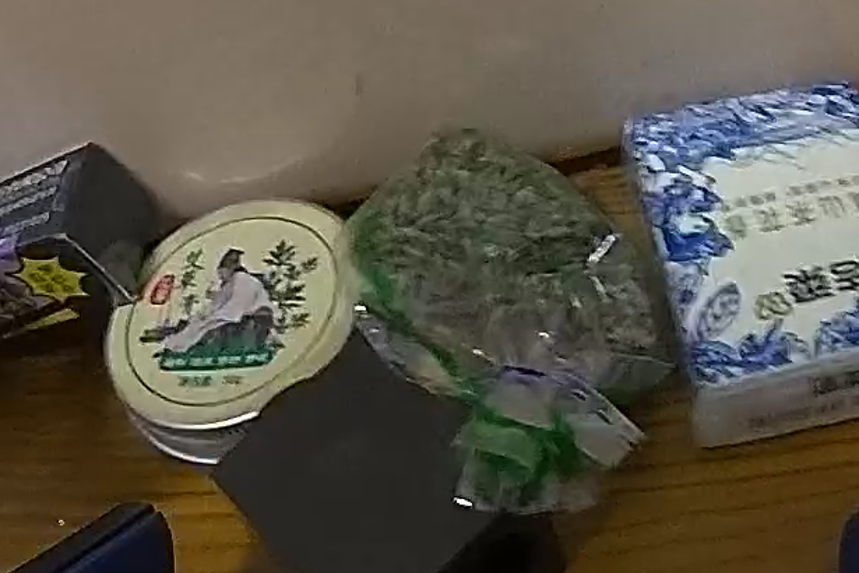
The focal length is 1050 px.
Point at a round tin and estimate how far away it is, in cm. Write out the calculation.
Location: (229, 310)
Endpoints: (125, 408), (336, 221)
Apparent span = √((336 - 125)² + (408 - 221)²) = 282 px
Real span ≈ 5.1 cm
Depth = focal length × real span / apparent span = 1050 × 5.1 / 282 = 19.0 cm
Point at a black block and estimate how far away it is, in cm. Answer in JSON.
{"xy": [390, 506], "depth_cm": 13.8}
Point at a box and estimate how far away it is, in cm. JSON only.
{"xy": [27, 227], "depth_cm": 17.1}
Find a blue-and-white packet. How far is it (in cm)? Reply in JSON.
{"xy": [795, 255], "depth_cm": 16.6}
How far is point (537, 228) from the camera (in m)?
0.172
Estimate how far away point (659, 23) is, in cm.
17.8
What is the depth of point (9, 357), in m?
0.209
